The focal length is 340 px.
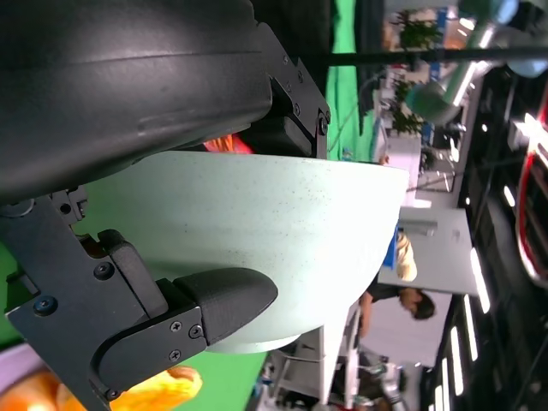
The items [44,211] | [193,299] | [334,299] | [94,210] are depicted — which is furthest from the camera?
[334,299]

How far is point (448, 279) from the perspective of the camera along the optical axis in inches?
49.79

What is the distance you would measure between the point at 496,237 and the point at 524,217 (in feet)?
2.382

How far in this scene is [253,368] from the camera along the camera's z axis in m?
0.691

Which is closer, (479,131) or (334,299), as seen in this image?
(334,299)

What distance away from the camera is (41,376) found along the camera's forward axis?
9.76 inches

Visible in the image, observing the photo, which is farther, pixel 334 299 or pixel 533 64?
pixel 533 64

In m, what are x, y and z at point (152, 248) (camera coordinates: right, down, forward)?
(-0.039, 0.013, 0.103)

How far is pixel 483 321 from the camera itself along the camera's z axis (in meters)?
5.432

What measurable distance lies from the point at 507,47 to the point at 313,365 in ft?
11.955

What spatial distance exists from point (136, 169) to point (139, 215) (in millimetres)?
15

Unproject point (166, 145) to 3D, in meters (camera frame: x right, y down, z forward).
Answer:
(-0.021, -0.011, 0.062)

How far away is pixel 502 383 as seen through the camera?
4.990 meters

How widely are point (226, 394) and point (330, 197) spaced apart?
600 mm

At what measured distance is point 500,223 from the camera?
5.588 meters

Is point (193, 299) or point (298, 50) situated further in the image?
point (298, 50)

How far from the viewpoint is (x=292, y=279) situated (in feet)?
0.353

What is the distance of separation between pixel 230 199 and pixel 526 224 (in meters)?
6.156

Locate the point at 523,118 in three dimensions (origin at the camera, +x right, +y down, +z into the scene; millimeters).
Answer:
(3904, -1411, 5299)

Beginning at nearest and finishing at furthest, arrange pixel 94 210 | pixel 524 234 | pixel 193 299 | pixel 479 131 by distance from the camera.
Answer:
1. pixel 193 299
2. pixel 94 210
3. pixel 524 234
4. pixel 479 131

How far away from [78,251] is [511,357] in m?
6.302

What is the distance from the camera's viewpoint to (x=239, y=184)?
0.094 meters

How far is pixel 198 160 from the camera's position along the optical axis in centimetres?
9.1
